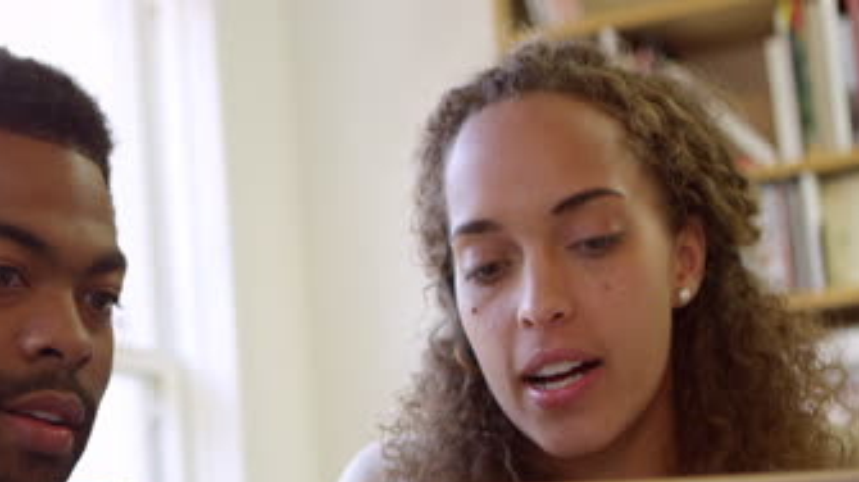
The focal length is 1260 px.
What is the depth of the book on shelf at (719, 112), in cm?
237.9
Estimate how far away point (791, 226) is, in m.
2.37
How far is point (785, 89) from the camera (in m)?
2.39
